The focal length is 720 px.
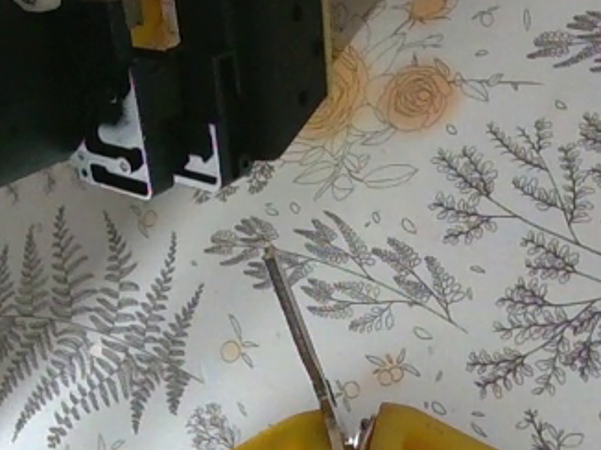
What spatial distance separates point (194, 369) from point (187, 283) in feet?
0.113

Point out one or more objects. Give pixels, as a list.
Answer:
- thin silvery metal key (297, 336)

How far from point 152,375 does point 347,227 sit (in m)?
0.098

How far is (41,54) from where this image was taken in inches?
7.81

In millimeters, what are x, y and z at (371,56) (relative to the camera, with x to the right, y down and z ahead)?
(28, -65, 274)

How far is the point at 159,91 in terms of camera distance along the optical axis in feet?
0.678

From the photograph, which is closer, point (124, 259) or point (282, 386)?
point (282, 386)

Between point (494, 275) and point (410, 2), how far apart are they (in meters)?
0.113

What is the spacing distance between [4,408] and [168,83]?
7.45 inches

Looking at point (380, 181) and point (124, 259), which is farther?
point (124, 259)

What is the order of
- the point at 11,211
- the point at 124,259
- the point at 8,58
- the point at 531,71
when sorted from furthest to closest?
the point at 11,211, the point at 124,259, the point at 531,71, the point at 8,58

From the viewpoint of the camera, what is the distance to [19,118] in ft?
0.639

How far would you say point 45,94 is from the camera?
201mm

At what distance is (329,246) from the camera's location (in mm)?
262

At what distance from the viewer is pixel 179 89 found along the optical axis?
214mm

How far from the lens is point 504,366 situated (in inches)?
8.60

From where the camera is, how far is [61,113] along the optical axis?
8.16 inches

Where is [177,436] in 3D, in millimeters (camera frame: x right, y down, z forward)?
(-45, 77, 273)
